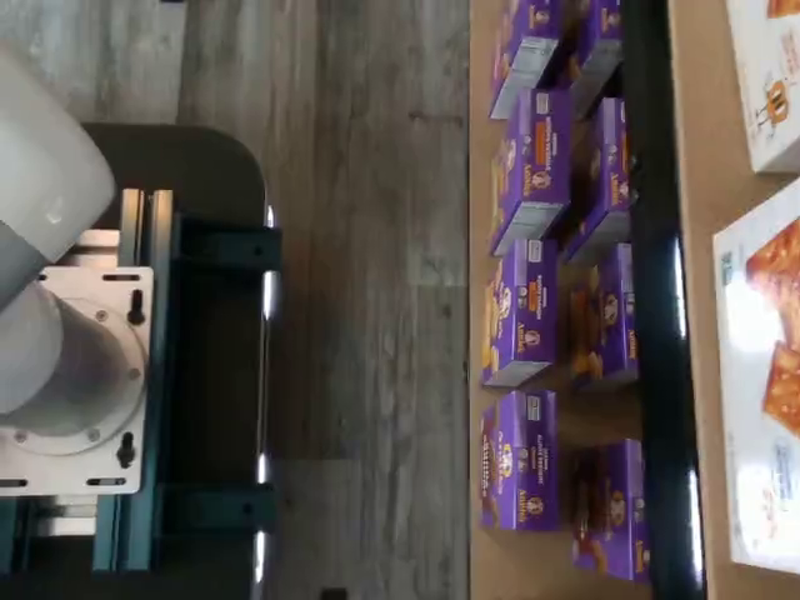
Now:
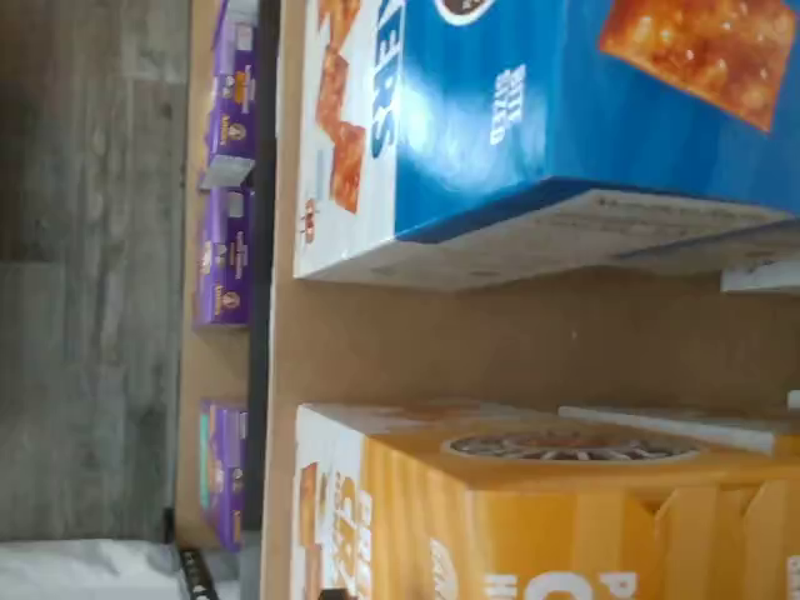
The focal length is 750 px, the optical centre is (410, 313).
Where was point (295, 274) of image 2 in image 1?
[734, 558]
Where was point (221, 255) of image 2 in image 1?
[523, 459]
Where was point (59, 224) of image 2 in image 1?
[356, 422]
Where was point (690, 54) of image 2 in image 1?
out of view
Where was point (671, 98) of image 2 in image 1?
out of view
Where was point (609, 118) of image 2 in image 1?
out of view
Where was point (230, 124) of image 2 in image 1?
[526, 332]
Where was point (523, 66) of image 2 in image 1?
out of view
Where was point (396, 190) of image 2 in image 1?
out of view
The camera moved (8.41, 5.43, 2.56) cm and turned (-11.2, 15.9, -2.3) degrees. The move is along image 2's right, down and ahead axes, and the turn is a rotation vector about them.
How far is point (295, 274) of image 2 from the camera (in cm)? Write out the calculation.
Match in image 1: (734, 558)
Lens distortion: small
With the camera's turn undone = (734, 558) rotated by (11.2, -15.9, 2.3) degrees = (494, 399)
Disparity in x = 494 - 295 = 199 px
Pixels from centre = 494 - 410 = 84 px
Depth = (focal length × move right - pixels from centre × move ahead) / disparity = (750 × 8.41 - 84 × 2.56) / 199 = (6307.5 - 215.04) / 199 = 6092.46 / 199 = 30.6 cm
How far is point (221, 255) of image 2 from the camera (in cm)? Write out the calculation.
Match in image 1: (523, 459)
Lens distortion: small
With the camera's turn undone = (523, 459) rotated by (11.2, -15.9, 2.3) degrees = (310, 310)
Disparity in x = 310 - 221 = 89 px
Pixels from centre = 310 - 410 = -100 px
Depth = (focal length × move right - pixels from centre × move ahead) / disparity = (750 × 8.41 - (-100) × 2.56) / 89 = (6307.5 - (-256)) / 89 = 6563.5 / 89 = 73.7 cm
